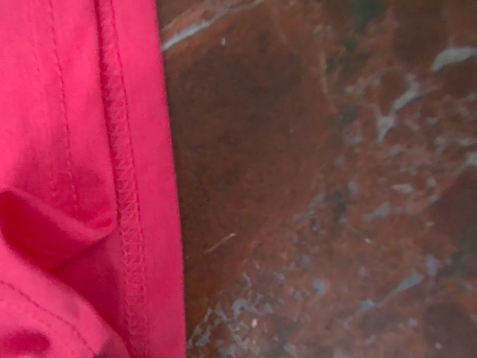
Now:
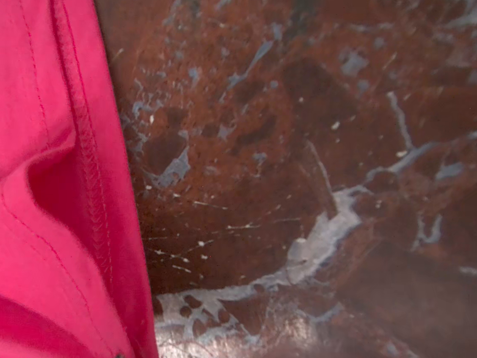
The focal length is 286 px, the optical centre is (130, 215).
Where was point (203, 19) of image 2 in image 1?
[346, 227]
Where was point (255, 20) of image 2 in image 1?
[409, 246]
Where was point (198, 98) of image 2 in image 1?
[317, 315]
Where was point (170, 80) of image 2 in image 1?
[288, 286]
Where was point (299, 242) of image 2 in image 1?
out of view
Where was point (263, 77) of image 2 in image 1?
[401, 312]
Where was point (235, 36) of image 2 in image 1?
[381, 257]
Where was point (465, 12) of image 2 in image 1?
out of view
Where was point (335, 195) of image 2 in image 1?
out of view
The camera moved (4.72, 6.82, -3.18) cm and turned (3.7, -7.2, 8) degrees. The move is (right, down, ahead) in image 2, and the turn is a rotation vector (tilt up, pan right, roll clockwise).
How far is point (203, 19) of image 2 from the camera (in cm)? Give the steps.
Same point in image 1: (346, 227)
Lens distortion: small, but non-square pixels can throw off triangulation
Depth by eye: about 10.8 cm
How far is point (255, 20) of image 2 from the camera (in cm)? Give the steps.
Same point in image 1: (409, 246)
Lens distortion: small, but non-square pixels can throw off triangulation
Depth by eye: about 10.5 cm
